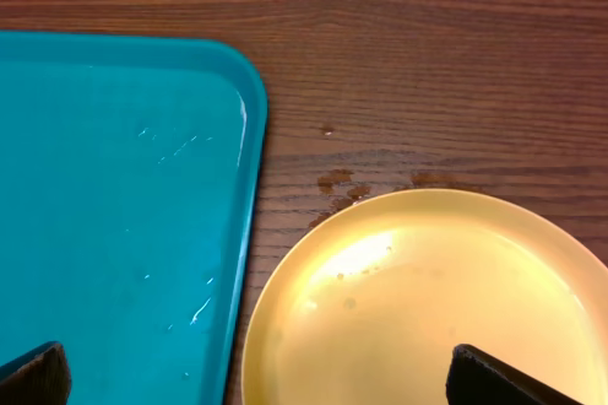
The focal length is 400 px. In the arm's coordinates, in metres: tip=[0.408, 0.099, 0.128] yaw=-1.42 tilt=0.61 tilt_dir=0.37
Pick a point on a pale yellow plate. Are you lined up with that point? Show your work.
Pale yellow plate: pixel (444, 320)
Going straight down, the gripper lands at: (292, 321)
Error right in the picture ~ 0.080 m
Error up in the picture ~ 0.001 m
Picture right, in the arm's axes = (cos(yaw), sin(yaw)) = (cos(-1.42), sin(-1.42)) = (0.150, -0.989)
Picture up, in the arm's axes = (-sin(yaw), cos(yaw)) = (0.989, 0.150)
Move = error right * picture right + error up * picture up = 0.080 * (0.150, -0.989) + 0.001 * (0.989, 0.150) = (0.013, -0.079) m
Goal = tip + move = (0.408, 0.099) + (0.013, -0.079) = (0.421, 0.020) m
Length of the move = sqrt(0.013**2 + (-0.079)**2) = 0.080 m
Lined up (within 0.02 m)? 0.080 >= 0.02, so no
